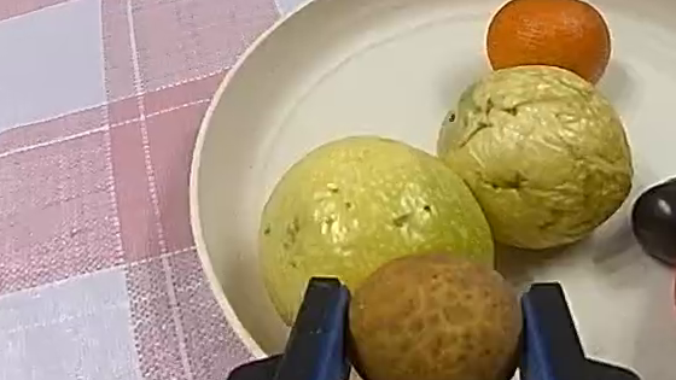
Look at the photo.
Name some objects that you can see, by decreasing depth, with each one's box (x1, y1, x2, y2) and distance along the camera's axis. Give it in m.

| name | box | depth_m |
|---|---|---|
| yellow-green round fruit | [437, 65, 633, 250] | 0.174 |
| yellow-green round fruit | [260, 136, 494, 325] | 0.150 |

